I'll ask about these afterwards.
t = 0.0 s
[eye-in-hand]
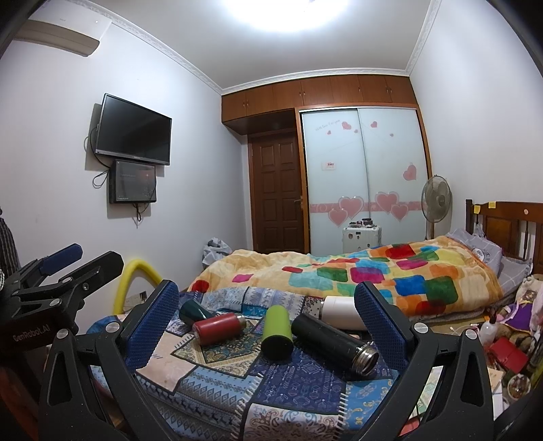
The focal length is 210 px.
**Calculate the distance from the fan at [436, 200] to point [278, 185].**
I'd say 2.13 meters.

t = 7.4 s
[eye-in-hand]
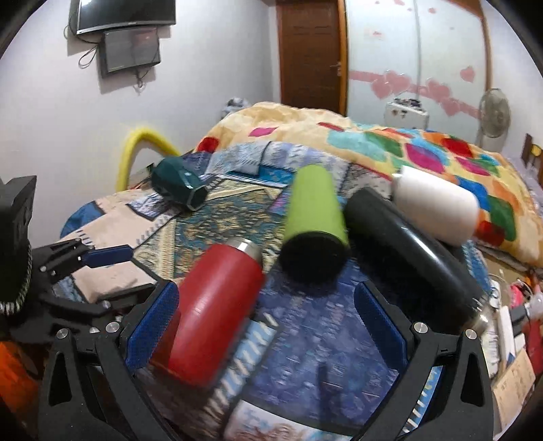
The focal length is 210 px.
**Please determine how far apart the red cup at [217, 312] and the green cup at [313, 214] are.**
Looks like 0.12 meters.

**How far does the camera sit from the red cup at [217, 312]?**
Looks like 0.13 meters.

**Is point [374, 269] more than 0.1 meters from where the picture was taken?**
yes

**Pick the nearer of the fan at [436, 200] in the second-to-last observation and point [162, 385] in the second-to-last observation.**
Point [162, 385] in the second-to-last observation is the nearer one.

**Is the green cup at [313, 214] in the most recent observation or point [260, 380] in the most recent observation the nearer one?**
Point [260, 380] in the most recent observation, by the look of it.

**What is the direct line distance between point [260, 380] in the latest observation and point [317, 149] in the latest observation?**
They're about 0.51 meters apart.

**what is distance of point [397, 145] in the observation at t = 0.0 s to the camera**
About 1.91 meters.

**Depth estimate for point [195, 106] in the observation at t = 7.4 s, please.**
I'd estimate 1.39 meters.

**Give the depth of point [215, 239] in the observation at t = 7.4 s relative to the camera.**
Close to 0.26 meters.

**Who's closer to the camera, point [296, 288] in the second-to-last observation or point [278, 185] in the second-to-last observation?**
Point [296, 288] in the second-to-last observation is closer to the camera.

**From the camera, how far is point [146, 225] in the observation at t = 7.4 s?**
0.29 meters.

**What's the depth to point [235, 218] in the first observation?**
That's 2.88 meters.

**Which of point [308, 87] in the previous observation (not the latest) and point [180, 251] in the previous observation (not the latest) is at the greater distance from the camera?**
Probably point [308, 87] in the previous observation (not the latest).

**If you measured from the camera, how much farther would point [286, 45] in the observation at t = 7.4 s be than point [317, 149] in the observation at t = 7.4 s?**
Point [286, 45] in the observation at t = 7.4 s is farther by 1.43 meters.

